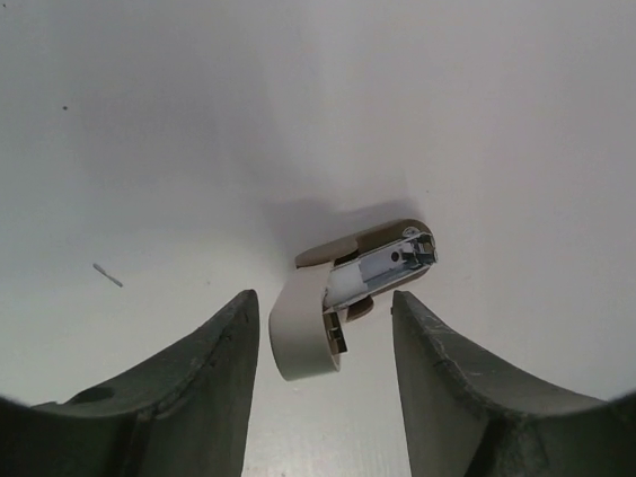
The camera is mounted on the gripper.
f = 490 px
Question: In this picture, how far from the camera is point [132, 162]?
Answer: Around 7 inches.

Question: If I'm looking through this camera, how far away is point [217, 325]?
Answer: Around 4 inches.

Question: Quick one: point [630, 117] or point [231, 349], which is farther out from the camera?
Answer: Point [630, 117].

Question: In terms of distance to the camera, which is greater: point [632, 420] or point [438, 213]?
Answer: Point [438, 213].

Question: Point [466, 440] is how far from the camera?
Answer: Around 3 inches.

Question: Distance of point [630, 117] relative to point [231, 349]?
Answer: Around 11 inches.

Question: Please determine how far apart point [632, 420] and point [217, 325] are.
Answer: Around 4 inches.

